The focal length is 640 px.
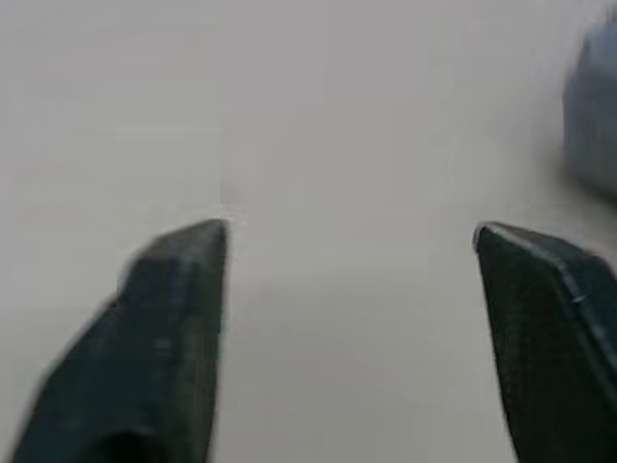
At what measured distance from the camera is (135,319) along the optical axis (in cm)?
6.5

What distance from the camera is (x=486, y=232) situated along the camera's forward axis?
0.098m

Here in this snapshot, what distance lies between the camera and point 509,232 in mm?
88

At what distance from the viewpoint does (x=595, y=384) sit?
0.195ft

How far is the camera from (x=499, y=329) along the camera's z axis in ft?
0.294

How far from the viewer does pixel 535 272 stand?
7.4cm
